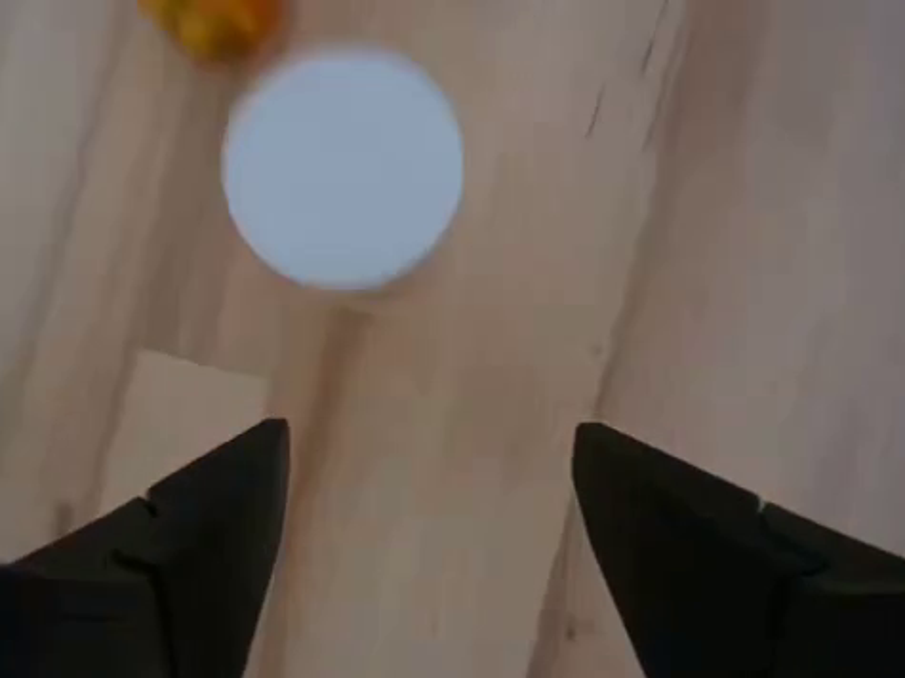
need distance the white cap located at x=340, y=164 to the small bottle located at x=221, y=29
The actual distance between the white cap located at x=340, y=164 and the small bottle located at x=221, y=29 is close to 3.5 inches.
would the white cap located at x=340, y=164 be more than 0.8 inches across
yes
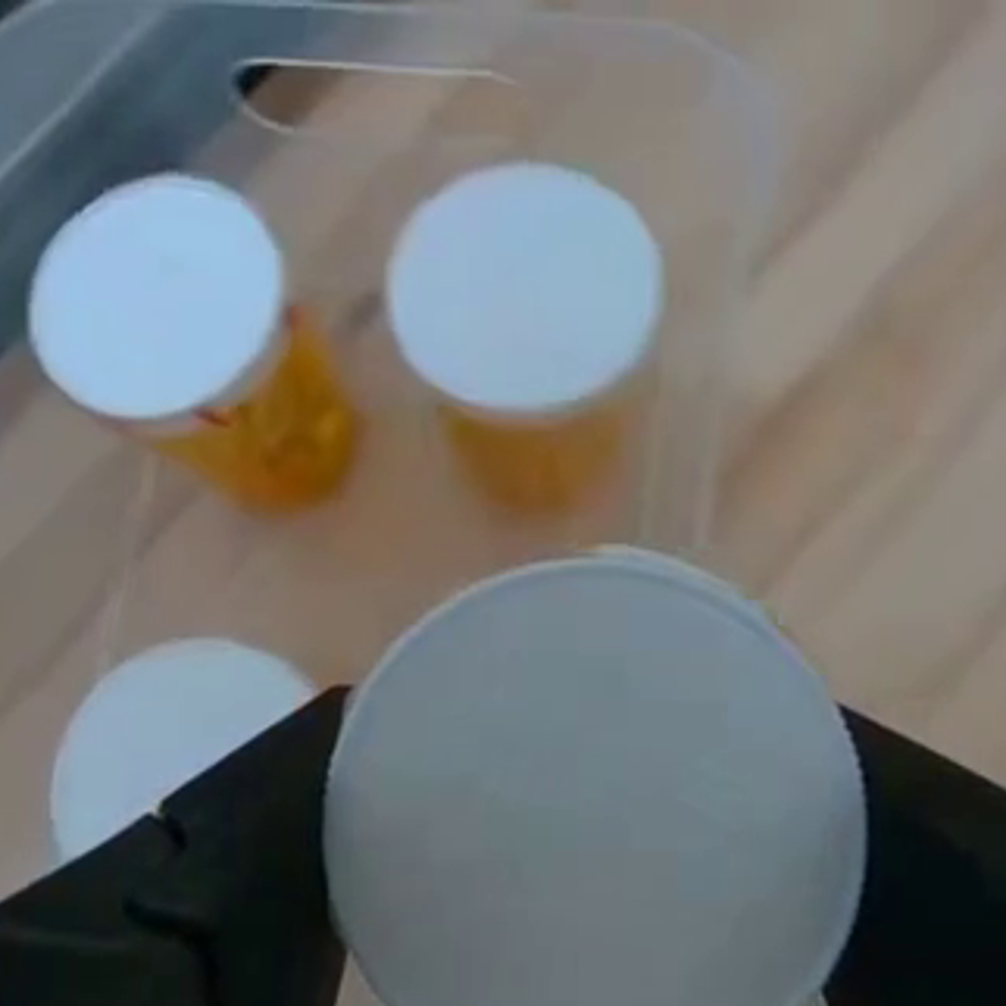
need distance the pale amber medicine bottle located at x=182, y=348 to the white cap located at x=523, y=270
The actual distance between the pale amber medicine bottle located at x=182, y=348 and the white cap located at x=523, y=270 is close to 2.3 inches.
would the pale amber medicine bottle located at x=182, y=348 be more than 2.7 inches across
no
